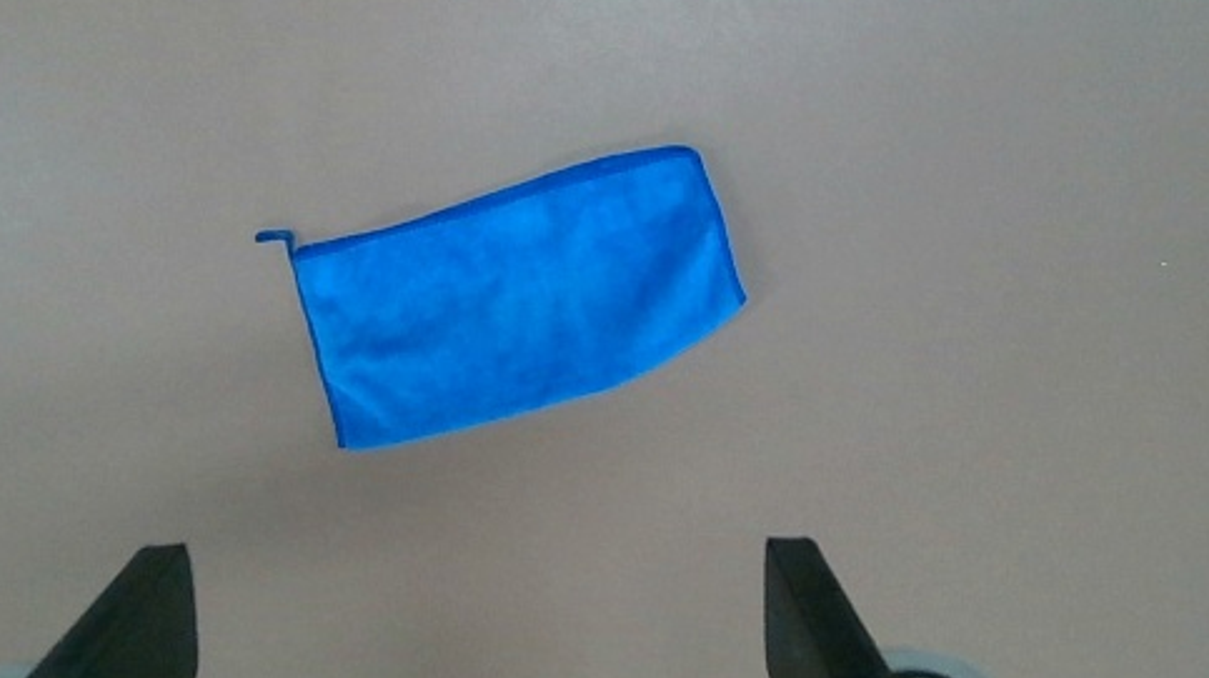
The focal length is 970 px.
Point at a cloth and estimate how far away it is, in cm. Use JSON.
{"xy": [529, 296], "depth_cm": 65.9}
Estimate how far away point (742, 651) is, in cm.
68.3
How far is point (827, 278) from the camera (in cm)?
65.5
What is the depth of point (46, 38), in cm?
64.9
